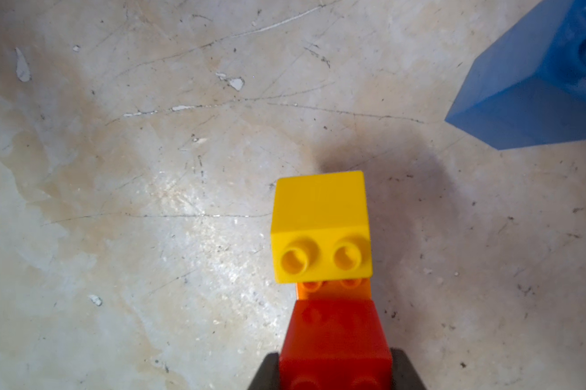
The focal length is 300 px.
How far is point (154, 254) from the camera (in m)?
0.170
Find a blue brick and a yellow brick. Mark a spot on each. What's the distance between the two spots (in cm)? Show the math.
Blue brick: pixel (573, 77), depth ≈ 7.8 cm
Yellow brick: pixel (321, 229), depth ≈ 9.3 cm
Gap across the image ≈ 7.7 cm
Depth gap = 9.3 − 7.8 = 1.5 cm
Straight-line distance = √(gap across the image² + depth gap²) = √(7.7² + 1.5²) = 7.8 cm
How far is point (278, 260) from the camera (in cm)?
9.3
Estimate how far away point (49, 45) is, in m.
0.160
